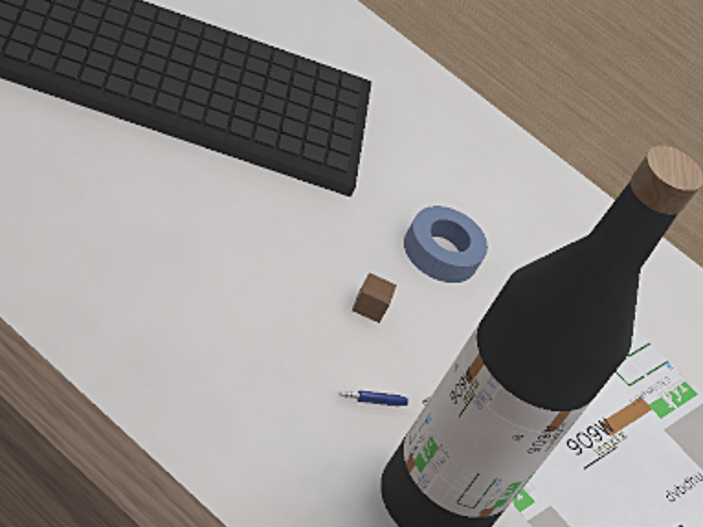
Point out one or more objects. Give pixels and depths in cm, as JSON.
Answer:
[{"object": "keyboard", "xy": [133, 61], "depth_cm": 105.3}]

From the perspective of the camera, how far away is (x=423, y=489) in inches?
33.38

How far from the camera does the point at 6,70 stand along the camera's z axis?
1009 mm

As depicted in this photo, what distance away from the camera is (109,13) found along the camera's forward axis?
42.54 inches

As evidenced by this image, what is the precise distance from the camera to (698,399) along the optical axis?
1.048 m

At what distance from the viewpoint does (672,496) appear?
38.35 inches

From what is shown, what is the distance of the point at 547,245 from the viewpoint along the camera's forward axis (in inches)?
43.53

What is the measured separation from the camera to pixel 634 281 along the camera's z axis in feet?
2.417

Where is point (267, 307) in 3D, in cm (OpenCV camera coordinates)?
(-5.7, 3.0, 95.9)

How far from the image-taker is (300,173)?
1049 mm

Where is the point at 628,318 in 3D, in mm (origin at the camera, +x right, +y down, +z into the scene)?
(145, 29, 749)
